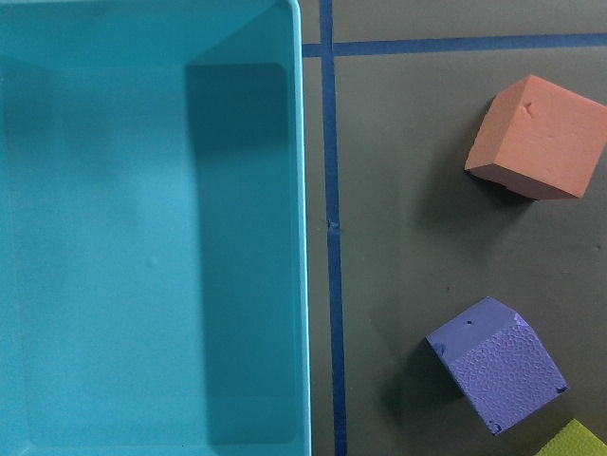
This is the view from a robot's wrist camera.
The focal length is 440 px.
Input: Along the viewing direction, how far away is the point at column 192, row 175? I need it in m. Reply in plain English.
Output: The z-distance from the camera to the point at column 192, row 175 is 0.342 m.
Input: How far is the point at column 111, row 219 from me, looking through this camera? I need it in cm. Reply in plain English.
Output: Measured from the camera, the point at column 111, row 219 is 34.5 cm away.
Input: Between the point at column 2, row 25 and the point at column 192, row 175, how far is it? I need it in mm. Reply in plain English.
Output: Taking depth into account, the point at column 192, row 175 and the point at column 2, row 25 are 147 mm apart.
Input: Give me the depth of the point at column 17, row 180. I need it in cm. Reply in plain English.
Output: The camera is separated from the point at column 17, row 180 by 34.3 cm.
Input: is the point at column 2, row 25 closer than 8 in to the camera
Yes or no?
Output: No.
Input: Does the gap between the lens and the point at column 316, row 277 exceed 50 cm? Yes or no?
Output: No.
